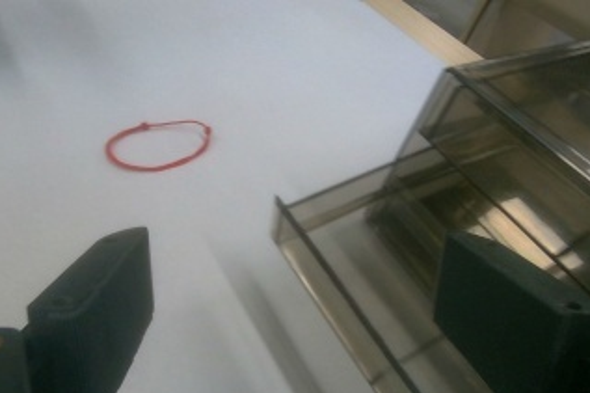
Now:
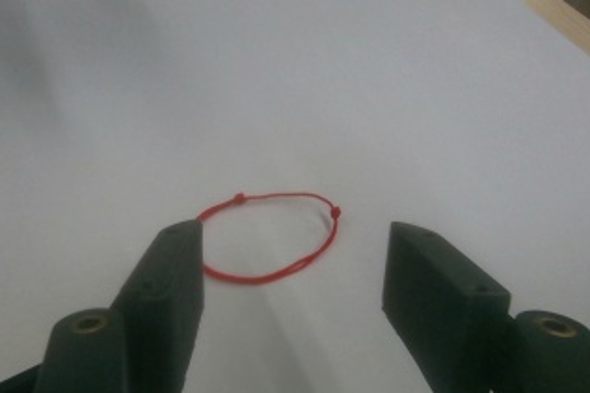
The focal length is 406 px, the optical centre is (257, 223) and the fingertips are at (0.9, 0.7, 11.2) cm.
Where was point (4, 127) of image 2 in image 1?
out of view
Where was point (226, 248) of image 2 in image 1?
[133, 152]
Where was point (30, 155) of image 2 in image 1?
[2, 103]
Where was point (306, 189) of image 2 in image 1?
[190, 118]
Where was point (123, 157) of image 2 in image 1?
[66, 103]
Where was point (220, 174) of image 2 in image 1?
[133, 110]
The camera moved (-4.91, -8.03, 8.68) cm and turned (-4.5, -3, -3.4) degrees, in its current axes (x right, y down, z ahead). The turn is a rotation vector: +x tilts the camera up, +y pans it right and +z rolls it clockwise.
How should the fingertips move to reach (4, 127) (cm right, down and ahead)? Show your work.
Same point in image 1: out of view, so can't triangulate
Depth by eye ~ 18.9 cm
Right of the camera = (x - centre x) * depth / focal length = (4 - 257) * 18.9 / 406 = -11.8 cm
Down from the camera = (y - centre y) * depth / focal length = (127 - 223) * 18.9 / 406 = -4.5 cm
From the fingertips = (right, down, depth) - fingertips = (-11.8, -4.5, 18.9) - (0.9, 0.7, 11.2) = (-12.7, -5.2, 7.7) cm
If I closed now, would that point be between the fingertips? no
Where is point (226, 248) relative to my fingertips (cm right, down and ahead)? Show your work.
Same point in image 1: (133, 152)
Lens distortion: small
Corrected for the turn = (133, 152) rotated by (4.5, 3, 3.4) degrees = (159, 113)
Disparity in y = 113 - 248 = -135 px
Pixels from centre = 113 - 223 = -110 px
Depth = (focal length * move down - pixels from centre * move ahead) / disparity = (406 * (-8.03) - (-110) * 8.68) / (-135) = (-3260.18 - (-954.8)) / (-135) = -2305.38 / (-135) = 17.1 cm
Right of the camera = (x - centre x) * depth / focal length = (226 - 257) * 17.1 / 406 = -1.3 cm
Down from the camera = (y - centre y) * depth / focal length = (248 - 223) * 17.1 / 406 = 1.1 cm
From the fingertips = (right, down, depth) - fingertips = (-1.3, 1.1, 17.1) - (0.9, 0.7, 11.2) = (-2.2, 0.4, 5.9) cm
If I closed now, would that point be between the fingertips? no
